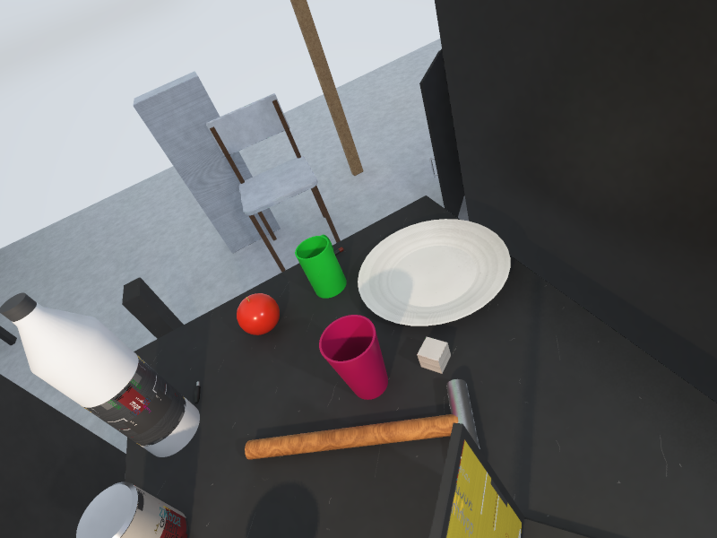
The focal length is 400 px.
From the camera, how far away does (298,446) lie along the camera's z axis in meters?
0.537

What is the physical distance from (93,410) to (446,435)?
1.497ft

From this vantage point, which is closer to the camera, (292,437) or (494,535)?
(494,535)

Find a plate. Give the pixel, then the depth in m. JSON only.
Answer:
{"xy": [434, 272], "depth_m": 0.725}

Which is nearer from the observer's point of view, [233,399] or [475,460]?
[475,460]

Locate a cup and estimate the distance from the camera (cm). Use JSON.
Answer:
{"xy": [350, 345], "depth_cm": 58.7}

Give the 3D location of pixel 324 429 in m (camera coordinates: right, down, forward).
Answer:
(-0.048, 0.227, 0.569)

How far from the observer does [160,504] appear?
0.494 m

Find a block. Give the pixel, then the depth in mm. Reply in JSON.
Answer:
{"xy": [434, 354], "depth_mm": 564}

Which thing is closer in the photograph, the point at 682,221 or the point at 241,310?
the point at 682,221

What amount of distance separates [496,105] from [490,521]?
24.98 inches

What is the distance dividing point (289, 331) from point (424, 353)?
0.273 meters

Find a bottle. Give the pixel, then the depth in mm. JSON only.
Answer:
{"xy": [103, 376], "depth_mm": 503}

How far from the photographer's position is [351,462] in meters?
0.523

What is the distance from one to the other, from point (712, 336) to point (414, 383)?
15.85 inches

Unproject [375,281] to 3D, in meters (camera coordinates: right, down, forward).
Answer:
(0.031, 0.022, 0.742)

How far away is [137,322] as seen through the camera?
253.5 cm

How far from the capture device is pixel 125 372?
1.727 feet

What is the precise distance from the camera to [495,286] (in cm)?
63.7

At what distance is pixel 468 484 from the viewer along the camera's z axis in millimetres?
308

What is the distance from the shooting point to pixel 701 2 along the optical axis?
0.369 metres
